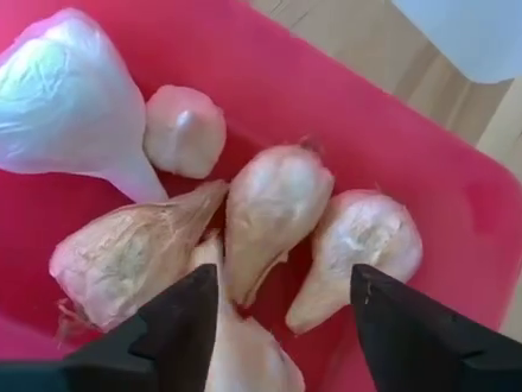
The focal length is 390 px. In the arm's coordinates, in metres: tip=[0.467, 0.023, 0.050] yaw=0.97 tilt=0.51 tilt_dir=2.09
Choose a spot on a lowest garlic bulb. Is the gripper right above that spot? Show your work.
Lowest garlic bulb: pixel (229, 358)
Spot straight below the gripper: (257, 278)
Error right in the picture: about -0.014 m
Error up in the picture: about -0.024 m
Picture right, in the arm's axes = (cos(yaw), sin(yaw)) = (cos(0.97), sin(0.97)) = (0.565, 0.825)
Picture up, in the arm's axes = (-sin(yaw), cos(yaw)) = (-0.825, 0.565)
Move = error right * picture right + error up * picture up = -0.014 * (0.565, 0.825) + (-0.024) * (-0.825, 0.565) = (0.012, -0.025) m
New position = tip + move = (0.467, 0.023) + (0.012, -0.025) = (0.479, -0.002) m
Distance to move = sqrt(0.012^2 + (-0.025)^2) = 0.028 m
Lined up (within 0.02 m)? 0.028 >= 0.02, so no
